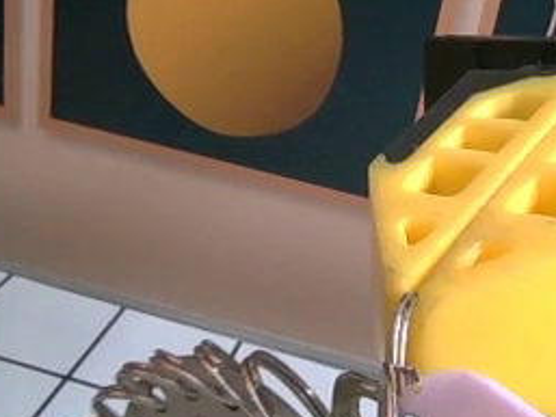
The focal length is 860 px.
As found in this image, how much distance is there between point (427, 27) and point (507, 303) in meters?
0.555

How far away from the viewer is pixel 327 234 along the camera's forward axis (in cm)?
73.7

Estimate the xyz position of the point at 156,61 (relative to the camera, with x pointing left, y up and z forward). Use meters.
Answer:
(0.098, 0.121, 0.714)

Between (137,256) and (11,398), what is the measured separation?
21.3cm

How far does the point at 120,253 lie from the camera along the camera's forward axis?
2.650ft

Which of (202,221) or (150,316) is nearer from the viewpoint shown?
(150,316)

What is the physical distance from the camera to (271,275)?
2.531ft

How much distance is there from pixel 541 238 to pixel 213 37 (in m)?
0.602

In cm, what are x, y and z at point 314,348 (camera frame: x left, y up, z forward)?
(-3.3, -11.9, 73.2)

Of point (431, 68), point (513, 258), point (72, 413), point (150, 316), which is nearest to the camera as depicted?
point (513, 258)

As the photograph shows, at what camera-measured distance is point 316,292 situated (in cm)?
76.6

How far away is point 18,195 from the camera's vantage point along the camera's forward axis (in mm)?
809

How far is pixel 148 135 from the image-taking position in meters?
0.746

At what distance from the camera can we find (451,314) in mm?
110

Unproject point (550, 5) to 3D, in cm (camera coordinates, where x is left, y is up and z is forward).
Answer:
(-20.0, 14.9, 60.5)

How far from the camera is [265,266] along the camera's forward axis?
770mm

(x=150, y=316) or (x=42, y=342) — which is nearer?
(x=42, y=342)

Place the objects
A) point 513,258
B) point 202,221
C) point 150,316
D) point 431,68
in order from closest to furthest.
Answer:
point 513,258, point 431,68, point 150,316, point 202,221

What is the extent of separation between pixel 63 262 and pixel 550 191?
74.5 cm

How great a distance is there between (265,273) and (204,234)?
6.4cm

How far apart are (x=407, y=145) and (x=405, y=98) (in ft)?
1.760

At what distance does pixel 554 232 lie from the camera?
113 mm

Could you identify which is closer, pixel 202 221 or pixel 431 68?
pixel 431 68
